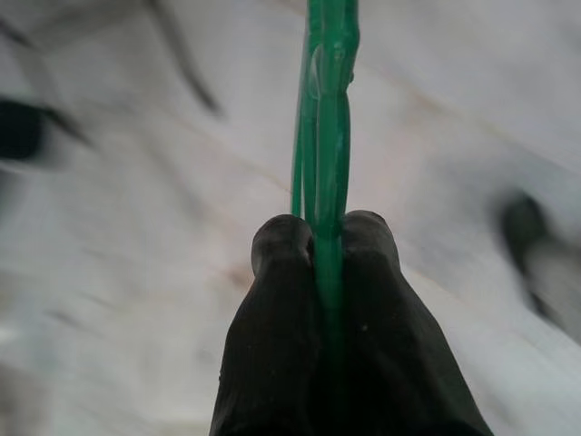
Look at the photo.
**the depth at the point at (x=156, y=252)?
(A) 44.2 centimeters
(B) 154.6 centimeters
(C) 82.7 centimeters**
C

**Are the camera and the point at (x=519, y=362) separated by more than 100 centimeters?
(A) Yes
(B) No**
B

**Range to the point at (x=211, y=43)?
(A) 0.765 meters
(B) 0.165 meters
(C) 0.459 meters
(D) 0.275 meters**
A

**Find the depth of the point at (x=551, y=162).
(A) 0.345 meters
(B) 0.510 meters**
B

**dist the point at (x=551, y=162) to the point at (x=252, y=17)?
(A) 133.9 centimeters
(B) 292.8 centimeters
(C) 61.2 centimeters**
C

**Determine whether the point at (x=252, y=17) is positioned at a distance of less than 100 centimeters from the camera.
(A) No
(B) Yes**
B

